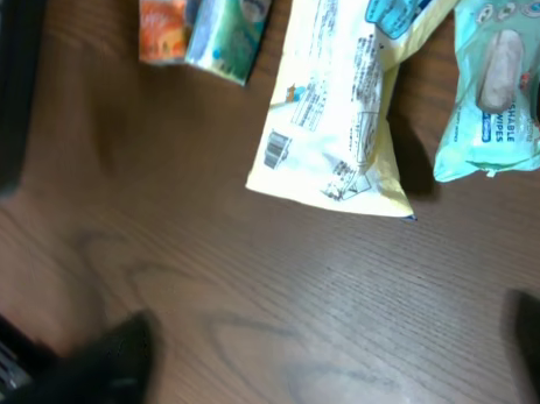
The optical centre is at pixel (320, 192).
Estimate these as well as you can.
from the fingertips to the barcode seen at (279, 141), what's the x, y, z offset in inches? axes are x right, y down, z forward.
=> -1.1, -2.8, 6.5
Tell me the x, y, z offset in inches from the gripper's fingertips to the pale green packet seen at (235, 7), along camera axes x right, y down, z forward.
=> -2.5, -6.8, 7.3
